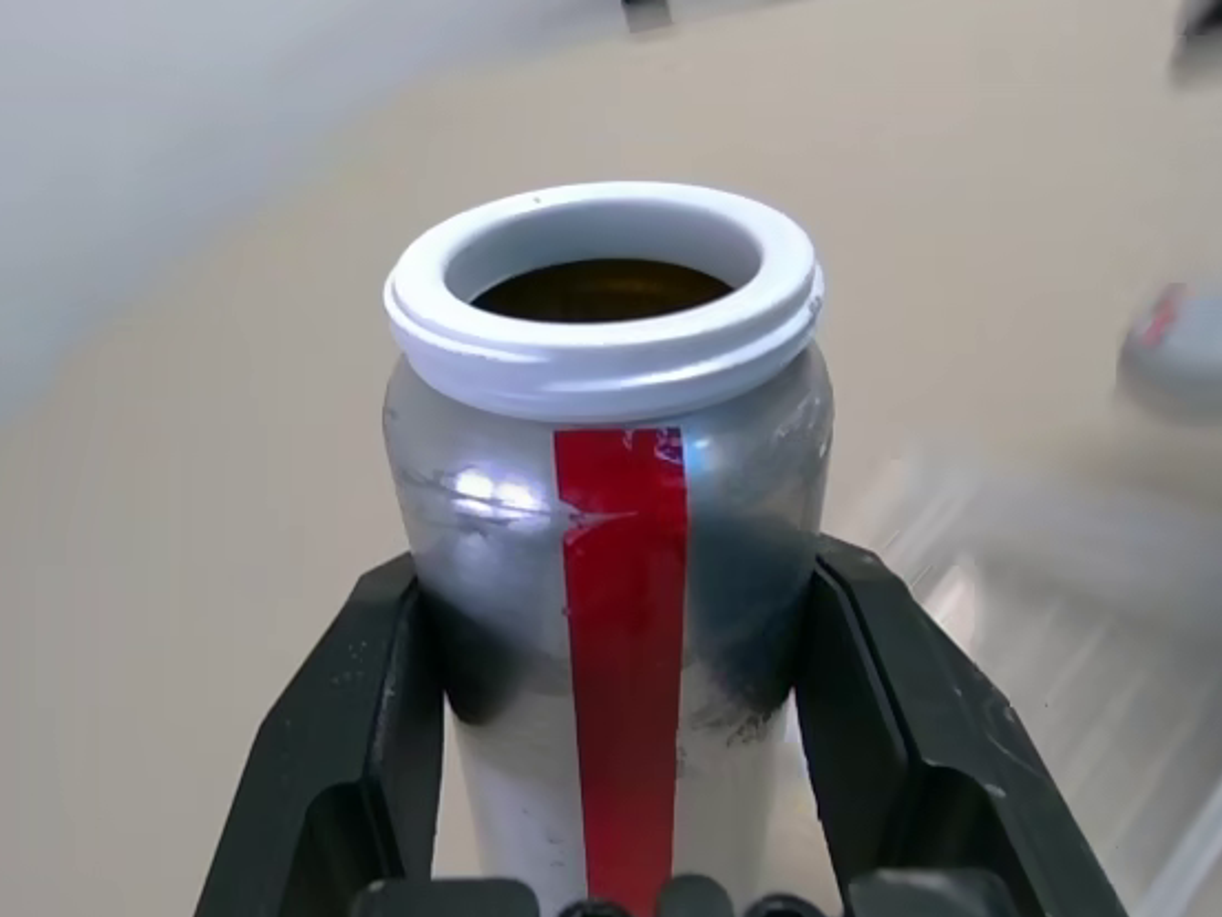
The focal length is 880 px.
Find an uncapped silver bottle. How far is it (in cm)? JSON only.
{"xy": [606, 555], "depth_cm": 8.2}
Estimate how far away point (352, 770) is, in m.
0.077
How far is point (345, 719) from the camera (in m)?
0.083
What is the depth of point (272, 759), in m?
0.080
